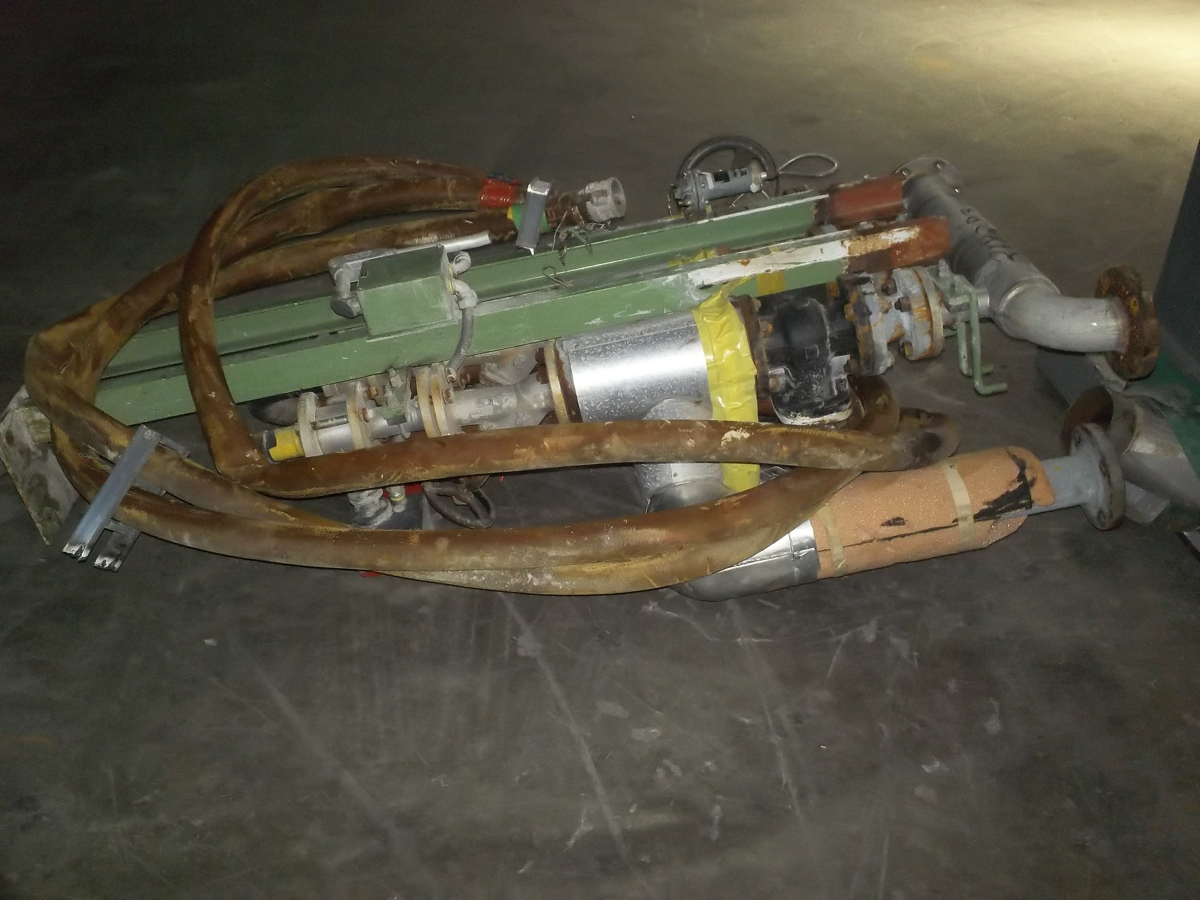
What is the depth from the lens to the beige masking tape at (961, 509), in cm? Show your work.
Edge pixels: (950, 462), (970, 550)
Actual span across the line of sight ≈ 16.3 cm
Span in the image = √((970 - 950)² + (550 - 462)²) = 90 px
Focal length ≈ 1320 px
Depth = focal length · actual span / span in the image = 1320 · 16.3 / 90 = 239.1 cm
